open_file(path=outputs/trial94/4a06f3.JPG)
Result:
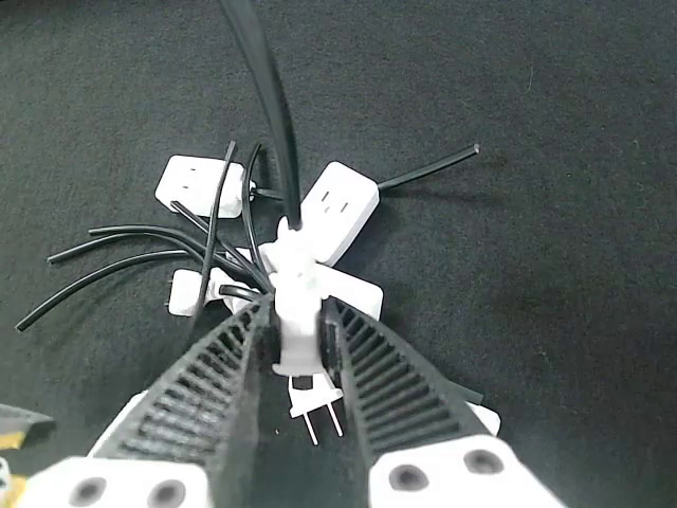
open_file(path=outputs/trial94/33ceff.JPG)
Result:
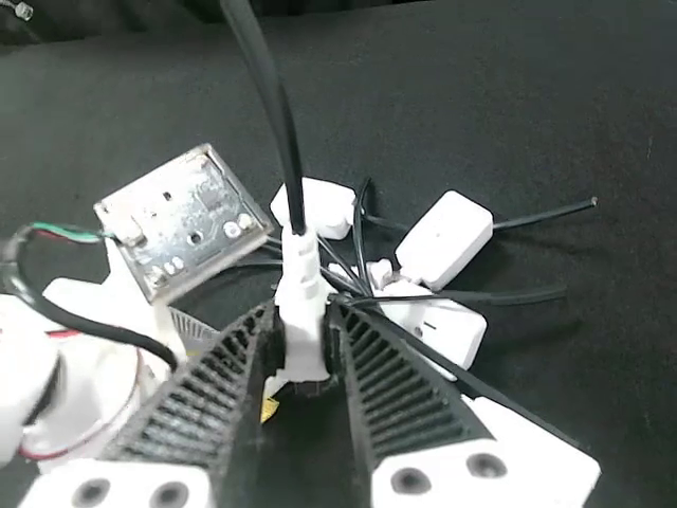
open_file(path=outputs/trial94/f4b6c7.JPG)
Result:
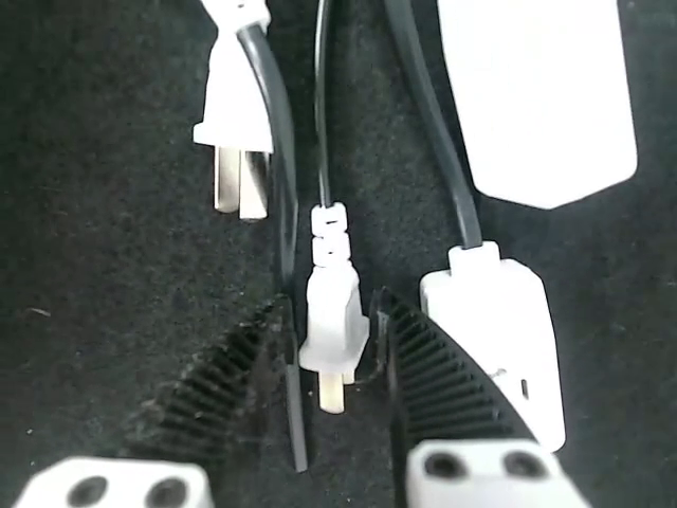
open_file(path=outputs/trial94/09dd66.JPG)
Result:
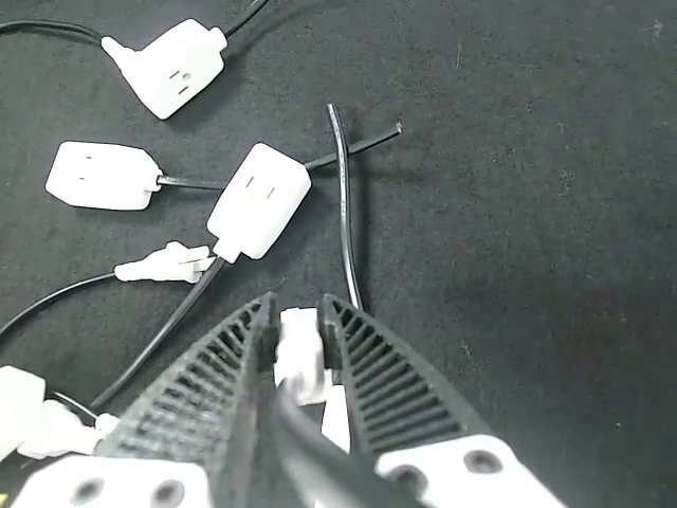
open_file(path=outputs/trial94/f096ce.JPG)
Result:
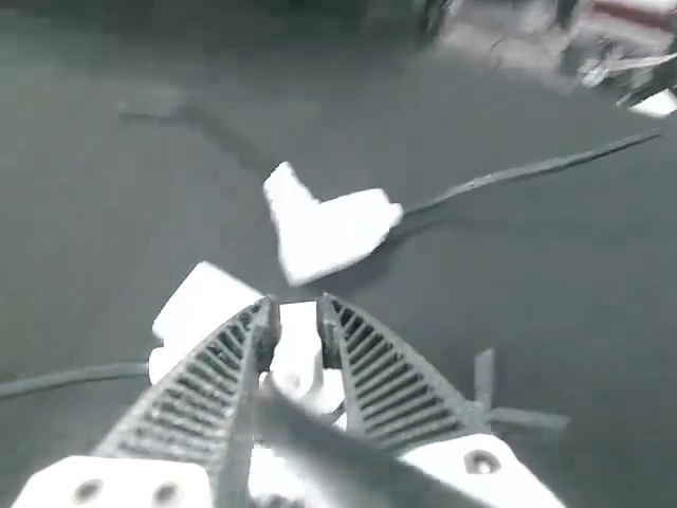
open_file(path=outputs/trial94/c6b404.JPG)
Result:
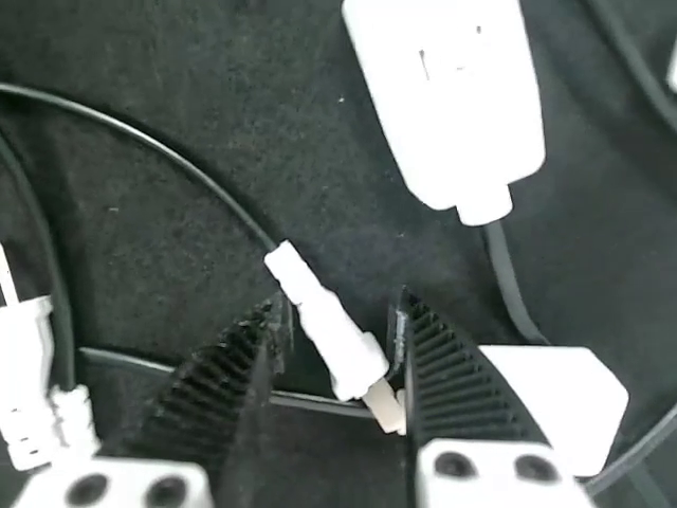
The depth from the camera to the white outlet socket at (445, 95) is 9.9 centimetres.
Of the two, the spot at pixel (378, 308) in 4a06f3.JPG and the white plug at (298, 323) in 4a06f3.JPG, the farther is the spot at pixel (378, 308) in 4a06f3.JPG.
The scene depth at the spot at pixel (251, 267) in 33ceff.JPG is 30.1 centimetres.
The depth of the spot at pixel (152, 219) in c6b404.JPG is 12.0 centimetres.
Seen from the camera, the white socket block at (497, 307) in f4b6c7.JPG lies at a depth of 11.7 centimetres.
